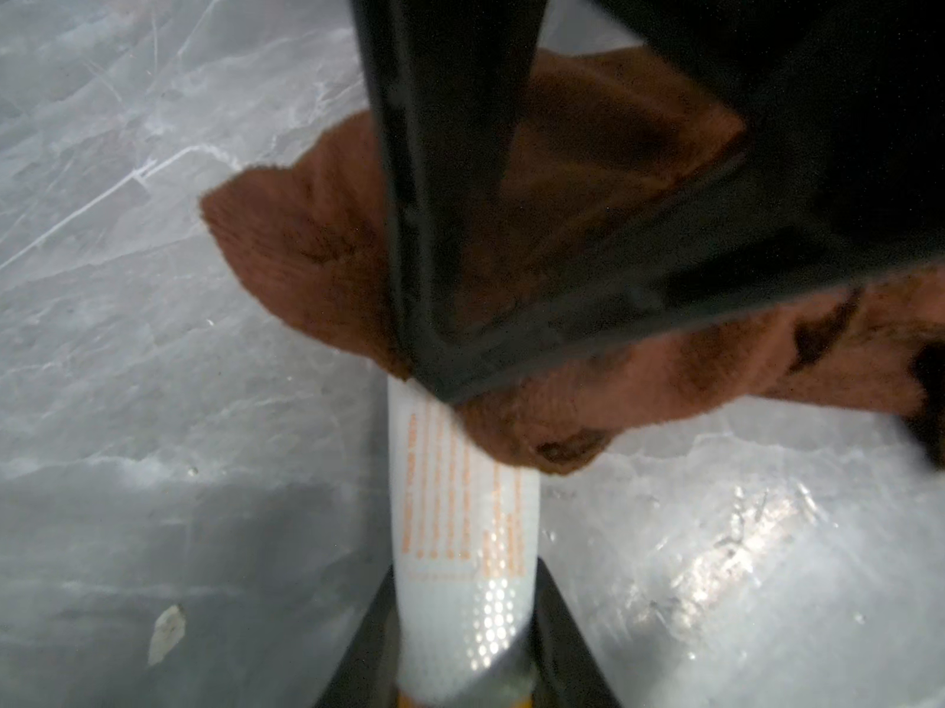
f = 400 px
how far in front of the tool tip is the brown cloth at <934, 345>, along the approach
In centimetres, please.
Estimated 2.3 cm.
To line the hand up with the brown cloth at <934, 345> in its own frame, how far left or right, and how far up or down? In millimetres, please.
Move 110 mm to the right and 47 mm up.
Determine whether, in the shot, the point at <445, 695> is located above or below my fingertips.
In the shot, the point at <445, 695> is below the fingertips.
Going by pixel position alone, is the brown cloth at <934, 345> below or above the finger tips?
In the picture, the brown cloth at <934, 345> is above the finger tips.
